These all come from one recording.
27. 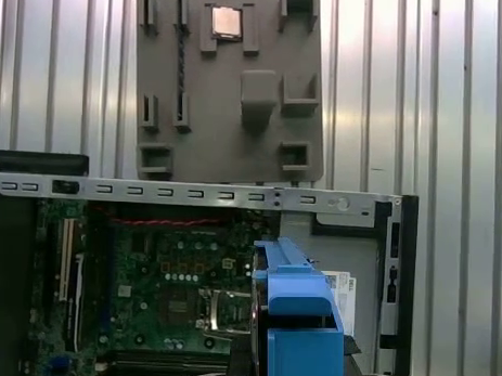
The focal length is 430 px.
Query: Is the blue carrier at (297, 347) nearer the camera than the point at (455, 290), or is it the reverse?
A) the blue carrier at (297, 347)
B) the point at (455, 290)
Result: A
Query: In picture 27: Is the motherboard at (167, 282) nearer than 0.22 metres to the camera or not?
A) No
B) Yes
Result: A
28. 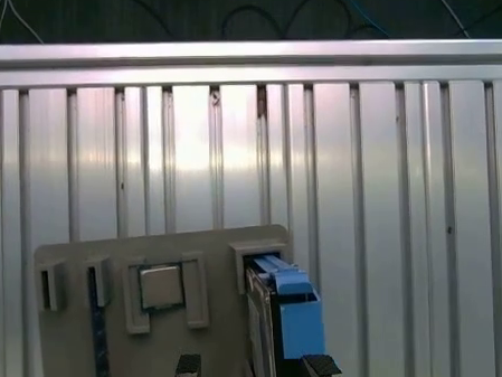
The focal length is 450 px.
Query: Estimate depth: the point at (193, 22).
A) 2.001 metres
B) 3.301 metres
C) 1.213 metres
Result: C
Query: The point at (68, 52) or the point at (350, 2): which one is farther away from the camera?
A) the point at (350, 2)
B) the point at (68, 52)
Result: A
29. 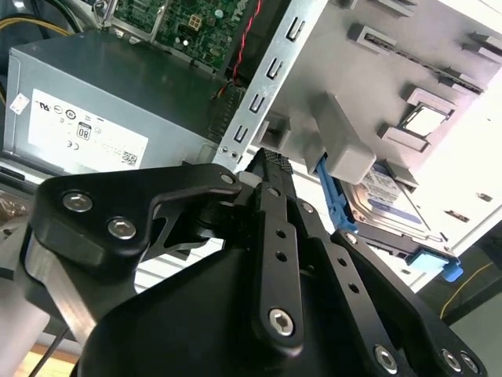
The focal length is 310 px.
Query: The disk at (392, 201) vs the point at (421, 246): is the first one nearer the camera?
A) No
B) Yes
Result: A
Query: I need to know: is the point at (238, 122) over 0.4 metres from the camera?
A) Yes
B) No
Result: B
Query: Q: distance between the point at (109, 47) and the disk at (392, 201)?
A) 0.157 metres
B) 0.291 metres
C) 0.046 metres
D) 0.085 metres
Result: B
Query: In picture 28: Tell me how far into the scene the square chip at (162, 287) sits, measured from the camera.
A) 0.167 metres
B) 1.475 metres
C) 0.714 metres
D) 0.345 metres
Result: D
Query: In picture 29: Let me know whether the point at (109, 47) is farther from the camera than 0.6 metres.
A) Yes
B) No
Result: B
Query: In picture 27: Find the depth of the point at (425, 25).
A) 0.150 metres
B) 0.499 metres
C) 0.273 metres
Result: B
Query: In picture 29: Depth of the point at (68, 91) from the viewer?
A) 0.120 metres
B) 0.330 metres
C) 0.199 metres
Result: C
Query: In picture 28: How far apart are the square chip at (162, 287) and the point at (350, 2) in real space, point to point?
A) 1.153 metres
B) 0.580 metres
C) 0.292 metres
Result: A
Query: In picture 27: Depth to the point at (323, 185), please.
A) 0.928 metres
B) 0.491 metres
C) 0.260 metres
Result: B
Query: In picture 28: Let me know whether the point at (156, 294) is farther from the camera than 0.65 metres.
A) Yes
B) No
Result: B
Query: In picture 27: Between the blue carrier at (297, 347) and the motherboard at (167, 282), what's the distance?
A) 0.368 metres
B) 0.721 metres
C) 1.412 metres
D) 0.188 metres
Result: A
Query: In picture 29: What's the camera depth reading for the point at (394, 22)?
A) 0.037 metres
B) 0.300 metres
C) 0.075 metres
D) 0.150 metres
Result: B
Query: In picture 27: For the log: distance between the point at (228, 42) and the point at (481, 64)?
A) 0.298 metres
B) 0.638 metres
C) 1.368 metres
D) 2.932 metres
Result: A
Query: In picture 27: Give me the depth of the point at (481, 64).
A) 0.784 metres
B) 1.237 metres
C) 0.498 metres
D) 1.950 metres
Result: C
